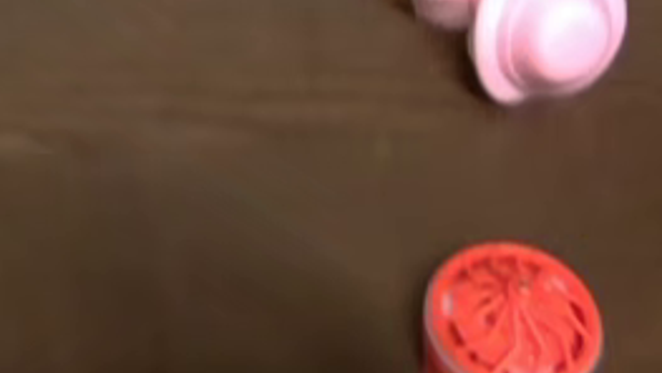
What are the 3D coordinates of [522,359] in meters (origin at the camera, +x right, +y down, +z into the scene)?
(0.054, 0.048, 0.234)

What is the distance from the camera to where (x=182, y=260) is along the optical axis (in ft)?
0.913

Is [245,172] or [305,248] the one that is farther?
[245,172]

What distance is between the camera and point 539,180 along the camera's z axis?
30.7 cm

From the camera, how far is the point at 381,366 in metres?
0.255

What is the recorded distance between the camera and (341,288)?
273mm

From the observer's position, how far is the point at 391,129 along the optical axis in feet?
1.054

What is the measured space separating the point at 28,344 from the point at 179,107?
4.34 inches

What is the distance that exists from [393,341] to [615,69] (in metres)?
0.169

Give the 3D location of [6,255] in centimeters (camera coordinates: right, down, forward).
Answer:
(-10.8, 2.3, 27.8)

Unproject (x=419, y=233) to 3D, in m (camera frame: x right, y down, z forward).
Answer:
(0.031, 0.016, 0.289)

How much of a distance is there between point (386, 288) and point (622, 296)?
8.0 centimetres

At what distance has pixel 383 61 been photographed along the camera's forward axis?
34.7 cm

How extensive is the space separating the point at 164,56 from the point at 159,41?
1.0 centimetres

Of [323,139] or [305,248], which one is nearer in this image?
[305,248]

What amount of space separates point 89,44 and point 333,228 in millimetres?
141

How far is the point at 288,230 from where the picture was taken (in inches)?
11.35

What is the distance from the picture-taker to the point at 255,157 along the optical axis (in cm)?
31.0

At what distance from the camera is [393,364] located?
25.6 cm

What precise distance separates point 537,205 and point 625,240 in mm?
33
